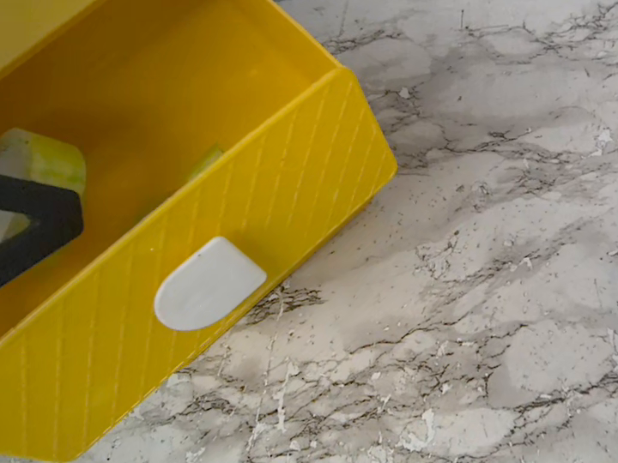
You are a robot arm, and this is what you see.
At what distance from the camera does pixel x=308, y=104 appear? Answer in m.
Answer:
0.219 m from the camera.
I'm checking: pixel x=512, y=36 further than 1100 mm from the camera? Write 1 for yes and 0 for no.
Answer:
0
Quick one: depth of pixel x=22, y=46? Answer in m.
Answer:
Pixel x=22, y=46 sits about 0.296 m away.
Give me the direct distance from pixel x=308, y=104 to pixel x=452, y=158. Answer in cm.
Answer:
Roughly 25.1 cm.
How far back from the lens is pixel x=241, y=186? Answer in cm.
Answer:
About 22.8 cm.
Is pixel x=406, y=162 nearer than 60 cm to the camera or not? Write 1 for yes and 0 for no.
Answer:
1
